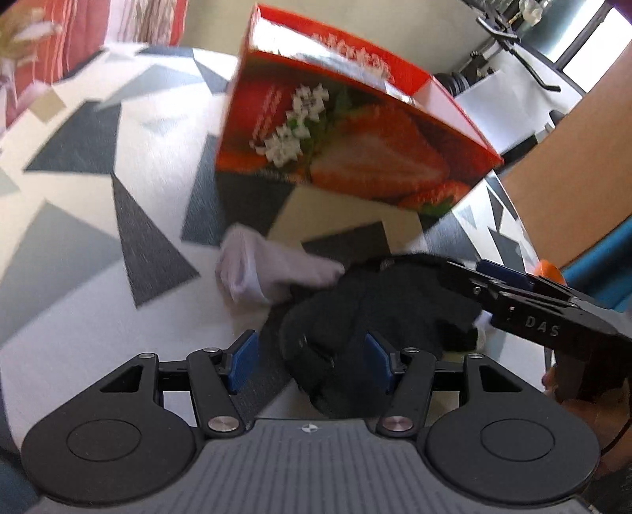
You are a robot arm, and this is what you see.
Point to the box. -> column 348, row 138
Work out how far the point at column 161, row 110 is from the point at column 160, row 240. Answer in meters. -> 0.189
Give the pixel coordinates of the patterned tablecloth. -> column 79, row 245
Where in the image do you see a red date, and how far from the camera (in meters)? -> Not in this picture.
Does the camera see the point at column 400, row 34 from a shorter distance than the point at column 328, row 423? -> No.
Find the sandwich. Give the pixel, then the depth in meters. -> No sandwich in this image.
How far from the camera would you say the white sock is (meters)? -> 0.211
